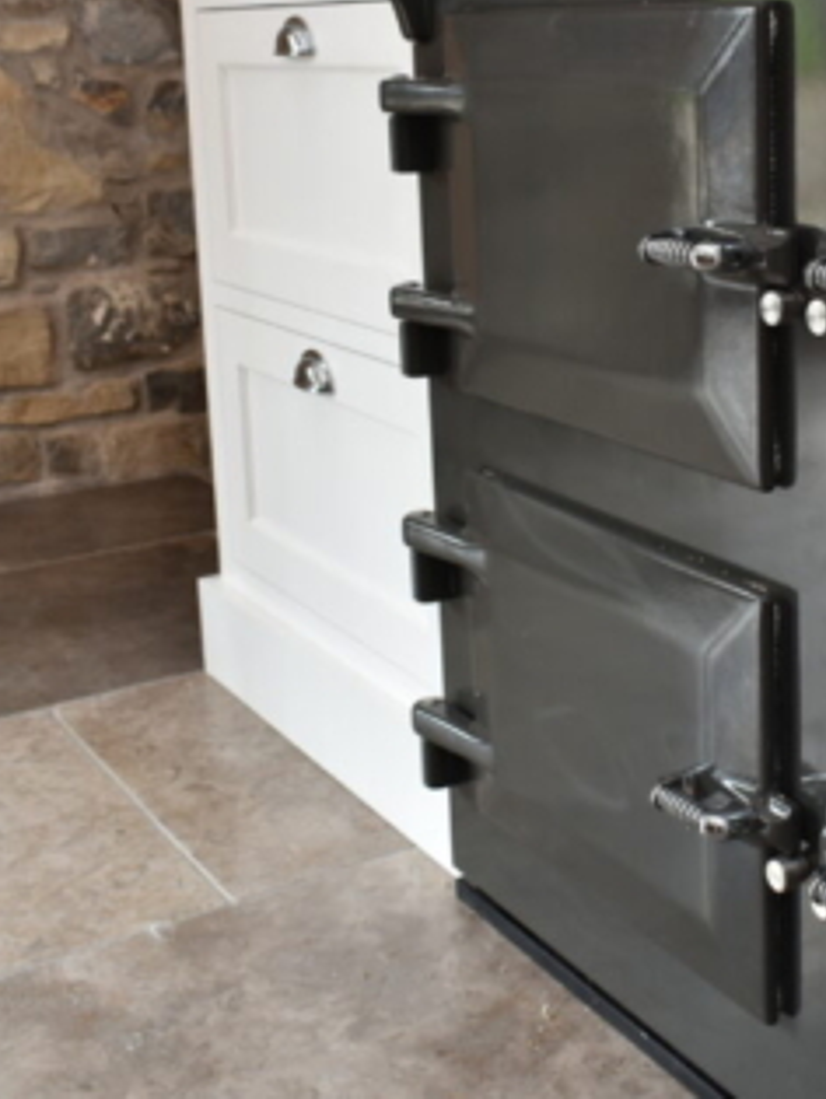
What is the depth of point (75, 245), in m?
2.977
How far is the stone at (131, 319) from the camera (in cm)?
308.8
